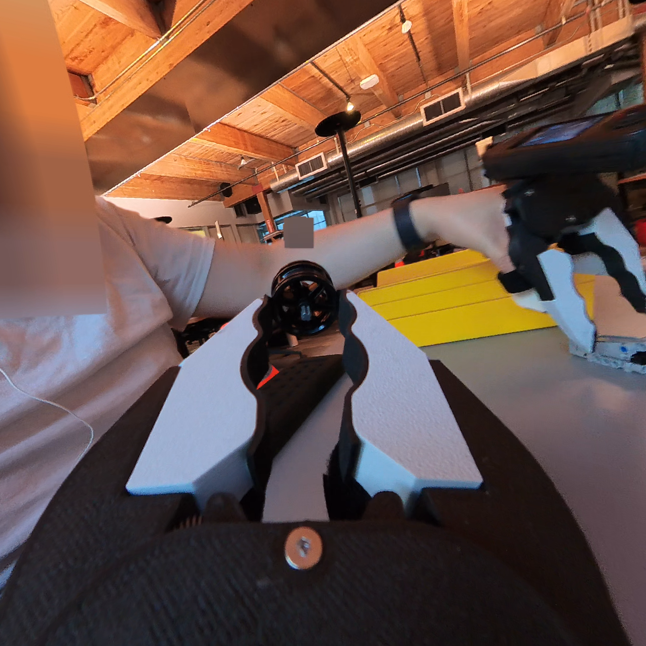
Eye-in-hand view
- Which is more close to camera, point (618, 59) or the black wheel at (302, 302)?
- That would be the black wheel at (302, 302).
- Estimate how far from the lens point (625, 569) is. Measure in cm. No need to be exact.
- It's about 14 centimeters away.
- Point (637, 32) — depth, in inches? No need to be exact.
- Roughly 186 inches from the viewpoint.
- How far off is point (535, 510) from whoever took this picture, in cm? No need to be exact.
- Depth: 6 centimeters.
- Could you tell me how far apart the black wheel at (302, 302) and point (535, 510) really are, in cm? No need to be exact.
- Close to 10 centimeters.
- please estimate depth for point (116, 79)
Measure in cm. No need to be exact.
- Approximately 321 centimeters.
